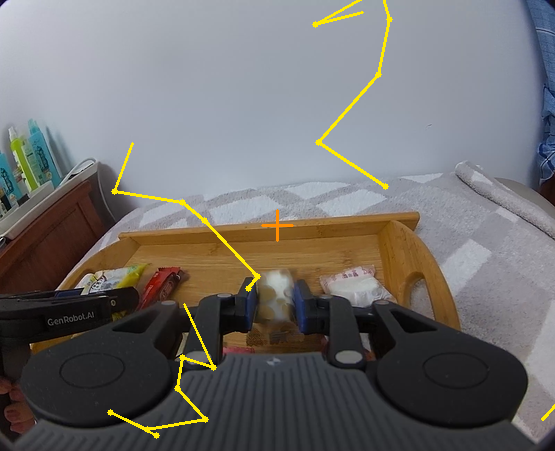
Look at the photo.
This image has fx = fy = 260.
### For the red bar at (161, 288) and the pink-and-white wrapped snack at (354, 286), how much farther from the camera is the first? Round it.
0.06m.

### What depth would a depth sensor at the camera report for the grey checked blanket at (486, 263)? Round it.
0.18m.

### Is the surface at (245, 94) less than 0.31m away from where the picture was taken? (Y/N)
N.

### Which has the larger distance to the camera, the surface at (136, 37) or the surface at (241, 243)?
The surface at (136, 37).

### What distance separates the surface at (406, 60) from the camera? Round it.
0.31m.

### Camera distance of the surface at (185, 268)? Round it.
0.26m.

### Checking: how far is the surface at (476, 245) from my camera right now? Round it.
0.20m.

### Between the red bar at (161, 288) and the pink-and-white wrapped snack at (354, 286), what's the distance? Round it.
0.17m.

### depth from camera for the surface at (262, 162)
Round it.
0.46m.

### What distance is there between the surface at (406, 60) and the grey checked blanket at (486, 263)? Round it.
0.31m.

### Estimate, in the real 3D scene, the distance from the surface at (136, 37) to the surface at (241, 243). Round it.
0.44m.

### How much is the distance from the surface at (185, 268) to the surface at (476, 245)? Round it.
0.30m.

